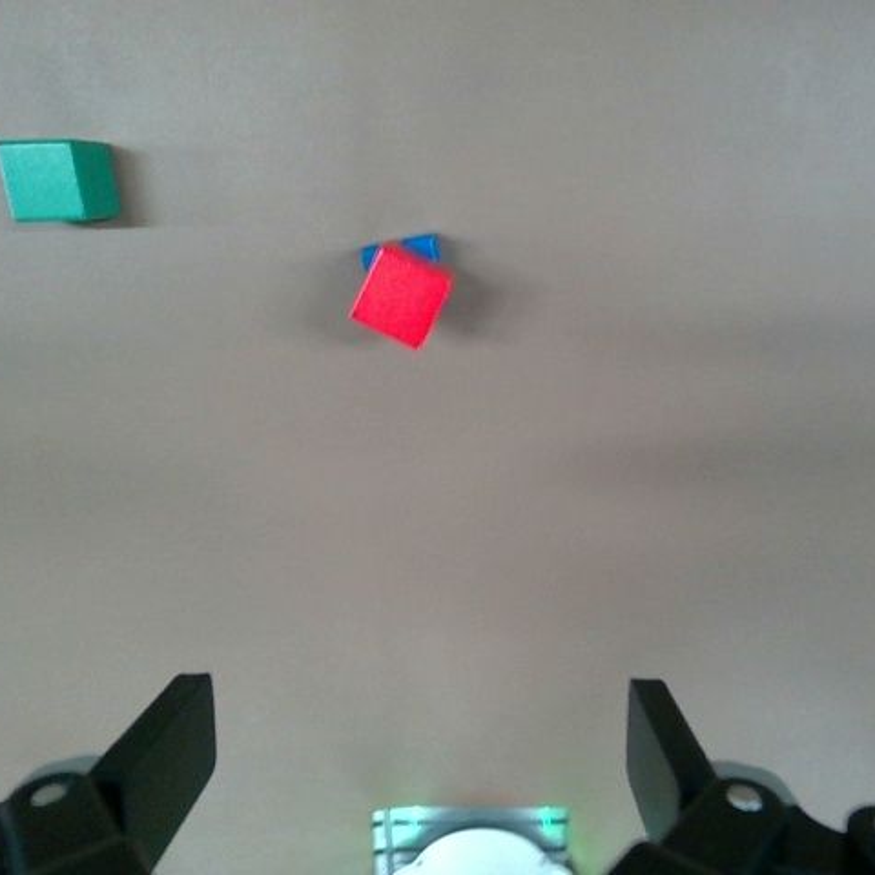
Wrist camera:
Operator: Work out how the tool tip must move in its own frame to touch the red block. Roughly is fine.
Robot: Left by 28 mm, up by 121 mm, forward by 283 mm.
